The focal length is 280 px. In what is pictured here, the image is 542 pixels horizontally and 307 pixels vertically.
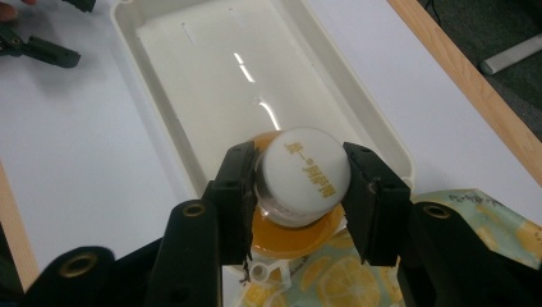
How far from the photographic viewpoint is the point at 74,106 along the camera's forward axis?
291 mm

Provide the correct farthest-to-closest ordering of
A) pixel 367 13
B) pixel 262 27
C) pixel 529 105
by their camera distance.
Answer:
pixel 529 105 → pixel 367 13 → pixel 262 27

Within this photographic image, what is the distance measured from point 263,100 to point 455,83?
0.911 feet

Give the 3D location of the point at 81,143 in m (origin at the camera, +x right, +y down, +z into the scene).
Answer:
(-0.192, -0.009, 0.279)

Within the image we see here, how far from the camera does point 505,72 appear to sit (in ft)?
3.891

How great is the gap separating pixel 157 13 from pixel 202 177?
0.205 meters

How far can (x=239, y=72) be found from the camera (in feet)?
1.062

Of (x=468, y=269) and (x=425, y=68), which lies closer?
(x=468, y=269)

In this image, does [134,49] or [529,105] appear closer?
[134,49]

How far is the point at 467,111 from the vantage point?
0.347 meters

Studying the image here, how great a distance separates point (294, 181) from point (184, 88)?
257mm

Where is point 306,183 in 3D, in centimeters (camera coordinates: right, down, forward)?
(1.1, 1.0, 8.8)

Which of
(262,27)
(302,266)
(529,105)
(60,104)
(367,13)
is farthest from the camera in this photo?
(529,105)

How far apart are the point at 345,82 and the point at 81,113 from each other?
287mm

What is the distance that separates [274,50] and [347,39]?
101 mm

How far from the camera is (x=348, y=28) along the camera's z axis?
0.367 meters

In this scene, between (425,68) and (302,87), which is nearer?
(302,87)

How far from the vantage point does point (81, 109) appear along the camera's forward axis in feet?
0.953

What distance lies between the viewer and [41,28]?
314mm

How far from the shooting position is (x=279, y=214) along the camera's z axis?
9.4cm

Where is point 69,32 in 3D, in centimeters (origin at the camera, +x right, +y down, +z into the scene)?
(-23.1, -13.9, 31.7)

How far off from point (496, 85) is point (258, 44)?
1275 millimetres

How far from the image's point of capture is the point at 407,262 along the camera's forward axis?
73 millimetres
